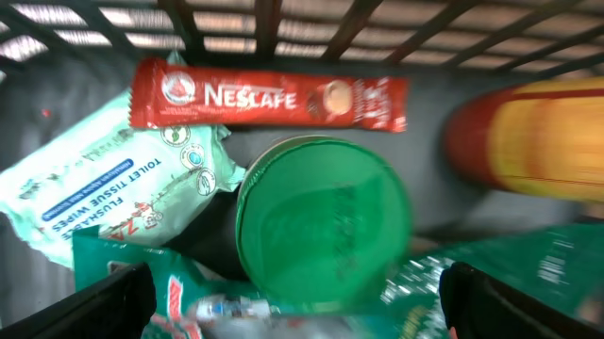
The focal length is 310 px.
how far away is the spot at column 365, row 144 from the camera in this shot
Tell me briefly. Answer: Looks like 19 cm.
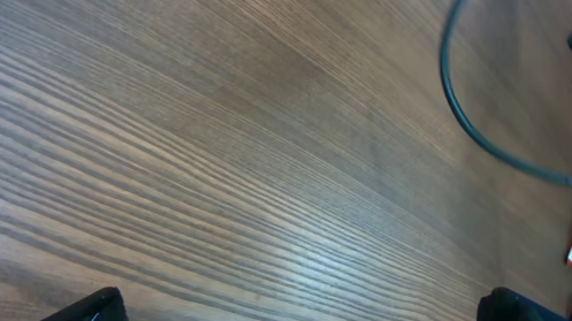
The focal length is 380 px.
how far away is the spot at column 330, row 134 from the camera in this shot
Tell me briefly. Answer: Looks like 38 cm.
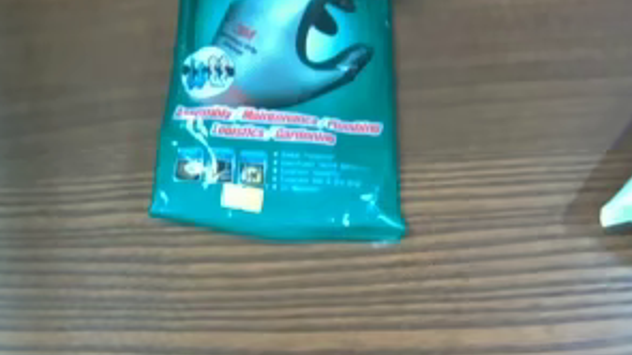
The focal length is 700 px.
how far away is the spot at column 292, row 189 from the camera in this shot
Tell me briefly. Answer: Looks like 38 cm.
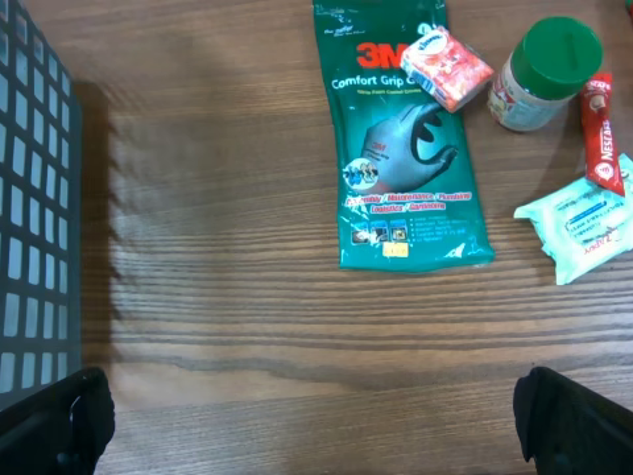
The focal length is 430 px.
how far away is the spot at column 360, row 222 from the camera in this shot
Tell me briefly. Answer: Looks like 38 cm.
